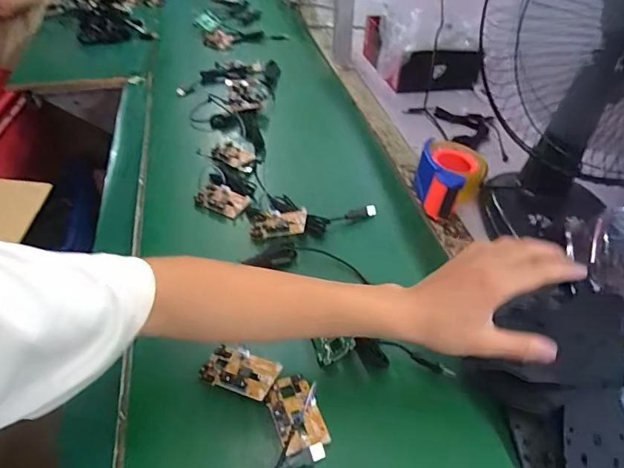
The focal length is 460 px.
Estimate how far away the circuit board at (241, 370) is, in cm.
47.0
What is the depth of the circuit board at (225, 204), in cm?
69.2
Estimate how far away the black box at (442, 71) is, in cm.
101.2
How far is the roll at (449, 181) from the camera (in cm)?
71.0
